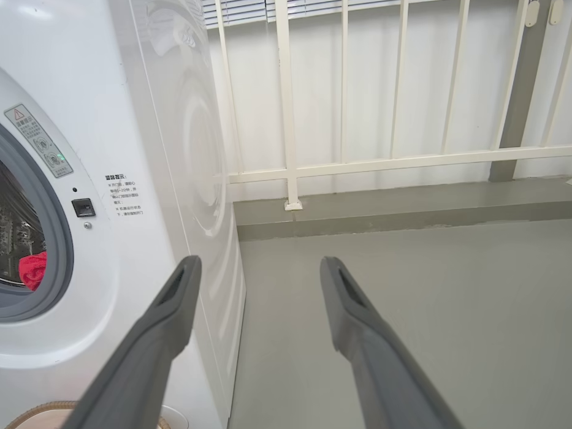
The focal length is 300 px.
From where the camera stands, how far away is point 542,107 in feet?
4.377

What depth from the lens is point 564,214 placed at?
4.037 ft

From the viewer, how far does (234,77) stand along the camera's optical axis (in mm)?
1248

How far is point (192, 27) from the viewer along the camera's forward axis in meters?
0.497

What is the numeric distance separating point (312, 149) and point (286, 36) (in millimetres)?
436

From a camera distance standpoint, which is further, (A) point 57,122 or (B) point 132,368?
(A) point 57,122

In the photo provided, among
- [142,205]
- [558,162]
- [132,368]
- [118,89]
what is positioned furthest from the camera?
[558,162]

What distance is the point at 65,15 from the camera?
0.244 metres

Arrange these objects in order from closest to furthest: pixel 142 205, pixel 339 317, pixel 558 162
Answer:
pixel 339 317 < pixel 142 205 < pixel 558 162

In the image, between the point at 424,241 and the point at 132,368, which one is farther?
the point at 424,241

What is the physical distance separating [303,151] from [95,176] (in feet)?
3.655

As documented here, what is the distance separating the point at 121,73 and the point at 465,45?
1.334 meters

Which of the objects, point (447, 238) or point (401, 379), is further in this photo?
point (447, 238)

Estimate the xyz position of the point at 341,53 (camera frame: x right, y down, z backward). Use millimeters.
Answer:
(205, -616, -1230)

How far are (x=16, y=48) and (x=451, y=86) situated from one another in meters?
1.293

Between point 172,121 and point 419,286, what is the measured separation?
0.830 meters

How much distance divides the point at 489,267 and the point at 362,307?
3.583 ft

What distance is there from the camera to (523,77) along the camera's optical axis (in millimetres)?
1260

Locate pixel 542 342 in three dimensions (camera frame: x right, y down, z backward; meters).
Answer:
(0.579, 0.290, -0.702)

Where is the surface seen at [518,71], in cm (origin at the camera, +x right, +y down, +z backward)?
(87.5, -54.0, -125.2)

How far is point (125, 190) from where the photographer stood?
0.305 meters

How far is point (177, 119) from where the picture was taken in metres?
0.394

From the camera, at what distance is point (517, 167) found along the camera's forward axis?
1443 millimetres
